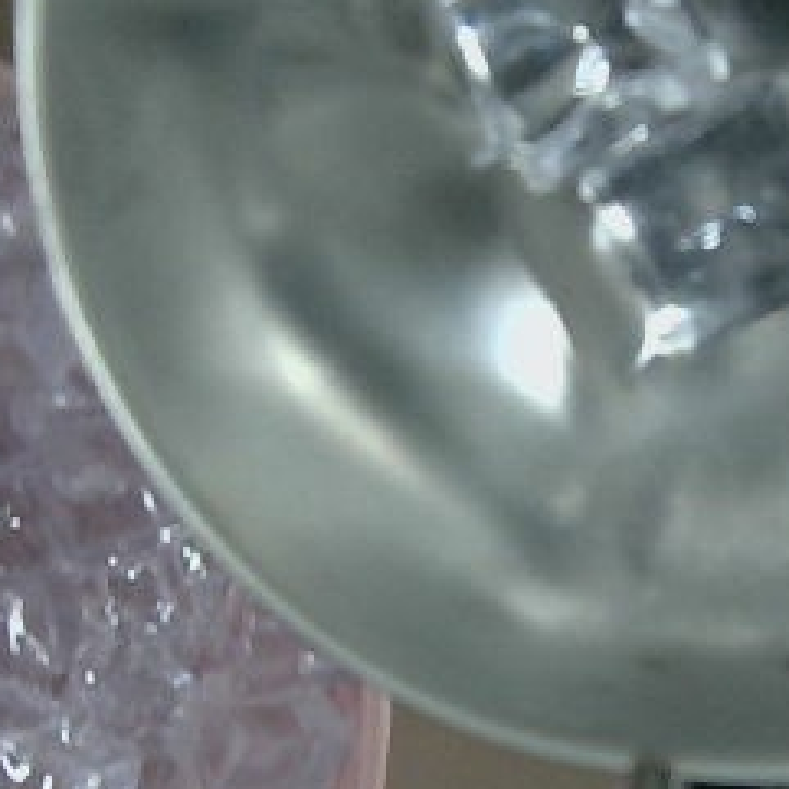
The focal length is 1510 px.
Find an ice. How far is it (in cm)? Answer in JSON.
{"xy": [718, 224], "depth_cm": 13.6}
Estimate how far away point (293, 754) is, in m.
0.272
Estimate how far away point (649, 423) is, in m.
0.139
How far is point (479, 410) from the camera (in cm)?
13.8
